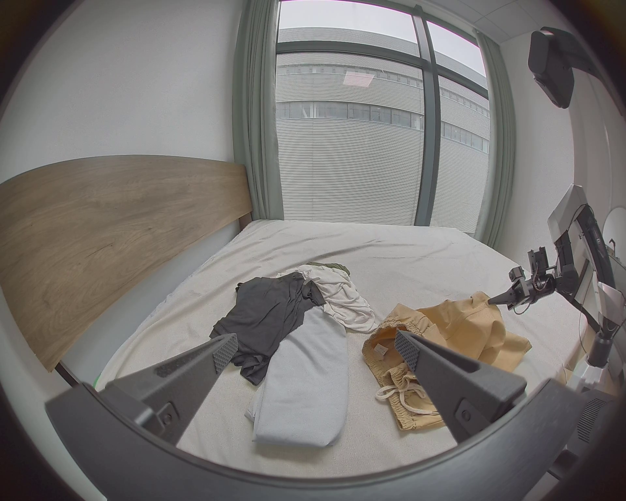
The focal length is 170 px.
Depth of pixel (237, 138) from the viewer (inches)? Roughly 44.2 inches
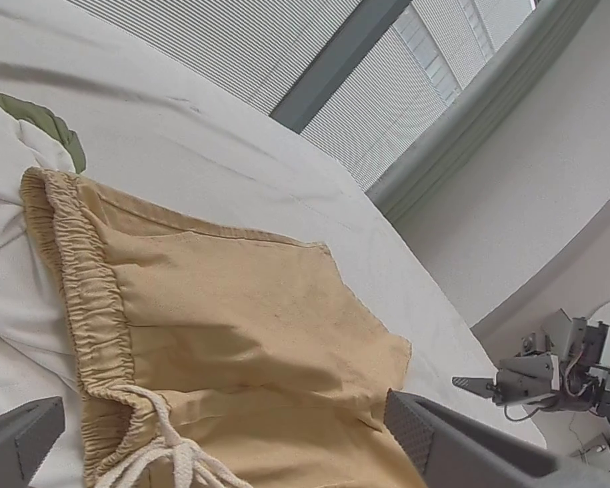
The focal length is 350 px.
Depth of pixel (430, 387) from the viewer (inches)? Roughly 20.4 inches
